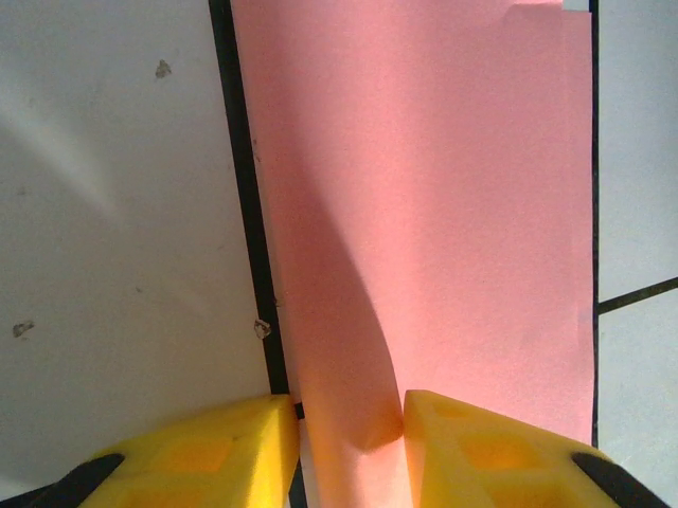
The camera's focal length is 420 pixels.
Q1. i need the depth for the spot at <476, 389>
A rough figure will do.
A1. about 0.11 metres

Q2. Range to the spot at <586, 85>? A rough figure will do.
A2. about 0.11 metres

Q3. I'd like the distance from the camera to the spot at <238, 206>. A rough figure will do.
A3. about 0.08 metres

